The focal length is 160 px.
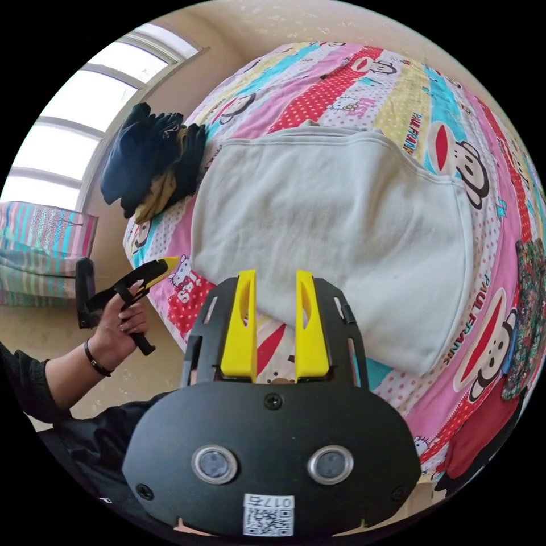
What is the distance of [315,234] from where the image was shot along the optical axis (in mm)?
204

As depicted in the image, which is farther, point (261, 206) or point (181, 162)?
point (181, 162)

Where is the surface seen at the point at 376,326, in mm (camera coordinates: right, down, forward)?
(126, 57, 162)

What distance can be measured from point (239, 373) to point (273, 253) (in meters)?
0.186

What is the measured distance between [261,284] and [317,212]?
12.9 cm

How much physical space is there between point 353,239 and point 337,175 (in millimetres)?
94

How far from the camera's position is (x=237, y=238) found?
0.804 ft

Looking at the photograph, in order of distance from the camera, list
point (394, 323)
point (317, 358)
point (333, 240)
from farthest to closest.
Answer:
point (333, 240)
point (394, 323)
point (317, 358)

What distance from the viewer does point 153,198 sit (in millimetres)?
357

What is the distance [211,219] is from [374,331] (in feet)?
1.011

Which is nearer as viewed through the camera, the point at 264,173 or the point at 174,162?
the point at 264,173

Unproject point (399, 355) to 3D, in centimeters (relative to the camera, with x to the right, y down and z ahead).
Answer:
(16.0, 9.4, 14.7)

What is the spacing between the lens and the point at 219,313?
0.271 feet

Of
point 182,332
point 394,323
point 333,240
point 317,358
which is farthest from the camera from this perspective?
point 182,332

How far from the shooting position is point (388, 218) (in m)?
0.158

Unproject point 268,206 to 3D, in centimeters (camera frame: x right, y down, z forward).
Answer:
(-0.6, -11.0, 22.5)

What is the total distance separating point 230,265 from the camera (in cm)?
25.3

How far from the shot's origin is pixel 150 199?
1.184 feet

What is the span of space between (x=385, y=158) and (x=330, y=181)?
85 millimetres

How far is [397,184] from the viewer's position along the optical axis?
0.147 meters

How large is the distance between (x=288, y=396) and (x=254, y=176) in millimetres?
297

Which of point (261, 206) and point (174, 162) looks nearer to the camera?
point (261, 206)

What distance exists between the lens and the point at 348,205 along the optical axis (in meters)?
0.176
